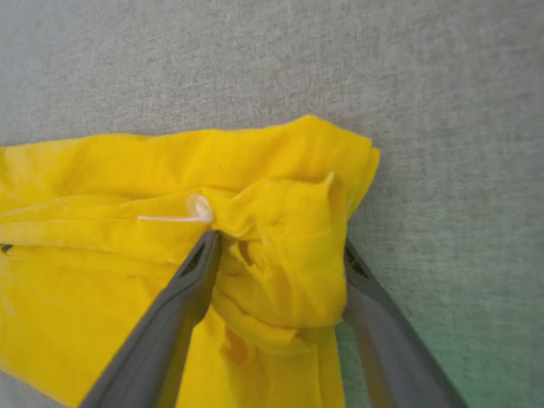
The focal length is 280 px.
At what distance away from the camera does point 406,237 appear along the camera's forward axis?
0.284ft

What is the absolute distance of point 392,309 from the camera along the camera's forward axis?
70mm

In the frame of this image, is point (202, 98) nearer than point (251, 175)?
No

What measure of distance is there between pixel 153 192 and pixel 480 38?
12.9 cm

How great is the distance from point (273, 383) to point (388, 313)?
55mm

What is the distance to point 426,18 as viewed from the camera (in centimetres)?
8.9

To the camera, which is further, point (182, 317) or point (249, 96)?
point (249, 96)

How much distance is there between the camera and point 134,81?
0.14 meters

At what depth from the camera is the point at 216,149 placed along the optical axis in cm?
10.5

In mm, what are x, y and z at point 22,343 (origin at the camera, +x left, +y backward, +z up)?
(154, -167, -86)

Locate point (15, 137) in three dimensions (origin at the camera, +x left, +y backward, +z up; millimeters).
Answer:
(176, -186, 45)

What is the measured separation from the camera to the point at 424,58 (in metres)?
0.09

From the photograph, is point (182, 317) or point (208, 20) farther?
point (208, 20)

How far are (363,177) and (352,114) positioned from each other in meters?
0.02

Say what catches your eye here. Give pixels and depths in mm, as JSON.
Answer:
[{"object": "garment", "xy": [55, 170], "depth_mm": 140}]

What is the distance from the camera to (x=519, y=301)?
7.4cm

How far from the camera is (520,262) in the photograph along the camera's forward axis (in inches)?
2.93

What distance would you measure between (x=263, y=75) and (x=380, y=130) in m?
0.05
